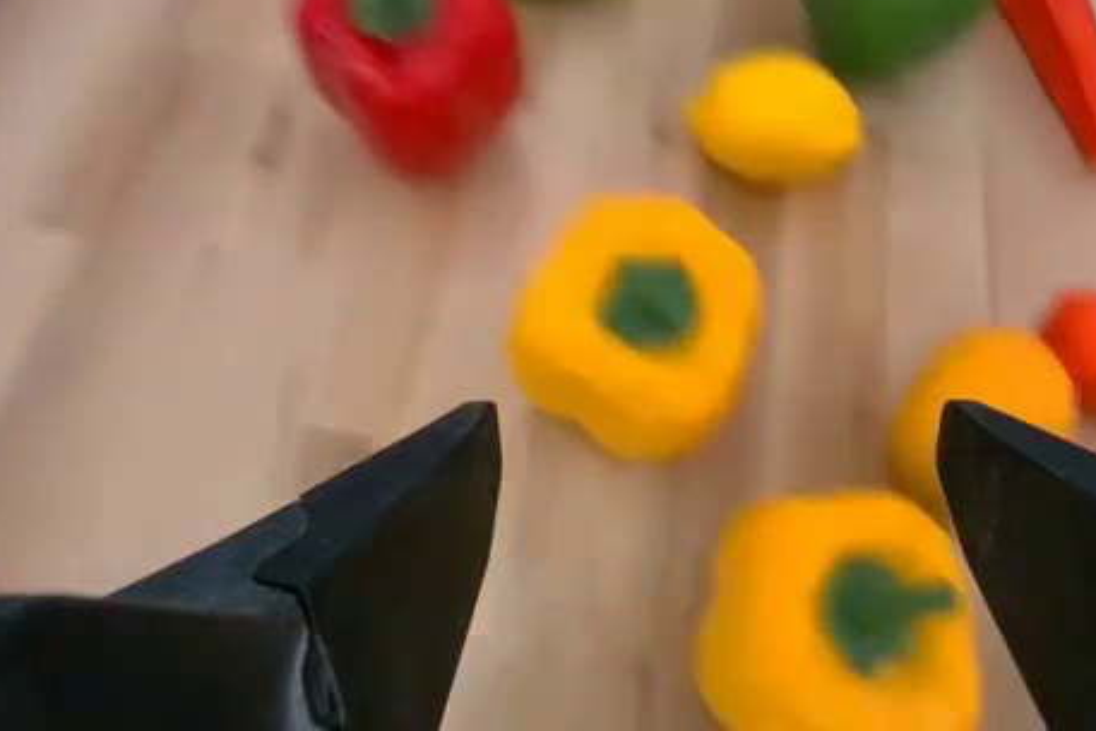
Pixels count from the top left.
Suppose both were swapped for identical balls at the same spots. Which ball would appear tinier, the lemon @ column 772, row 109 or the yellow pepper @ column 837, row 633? the lemon
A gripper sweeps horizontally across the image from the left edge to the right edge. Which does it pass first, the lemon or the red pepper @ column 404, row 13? the red pepper
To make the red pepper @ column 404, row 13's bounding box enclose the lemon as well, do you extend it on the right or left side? right
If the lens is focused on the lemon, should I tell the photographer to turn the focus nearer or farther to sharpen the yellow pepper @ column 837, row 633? nearer
